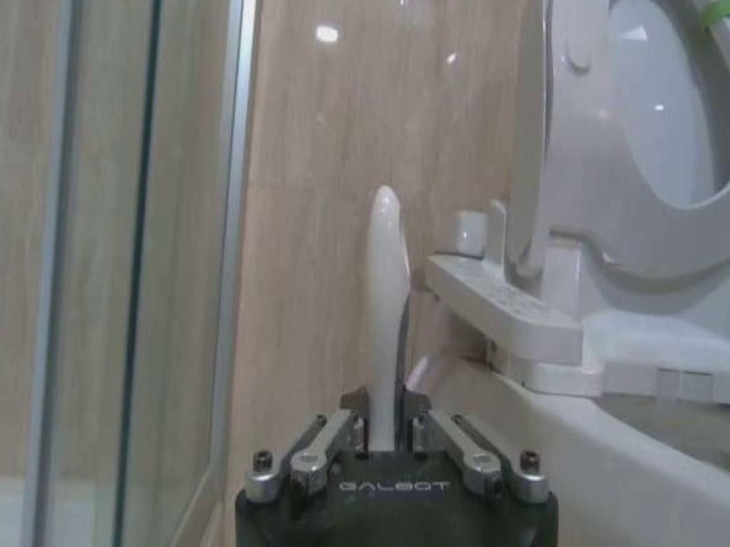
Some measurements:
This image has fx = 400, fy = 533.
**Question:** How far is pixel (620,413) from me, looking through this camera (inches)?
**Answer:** 18.1 inches

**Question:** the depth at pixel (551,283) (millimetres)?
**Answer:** 500 millimetres

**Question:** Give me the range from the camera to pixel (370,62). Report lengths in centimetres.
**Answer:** 82.3 centimetres

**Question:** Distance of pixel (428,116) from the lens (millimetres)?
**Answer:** 831 millimetres

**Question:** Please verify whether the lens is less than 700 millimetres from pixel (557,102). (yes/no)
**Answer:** Yes

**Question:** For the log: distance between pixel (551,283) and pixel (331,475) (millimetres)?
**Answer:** 451 millimetres

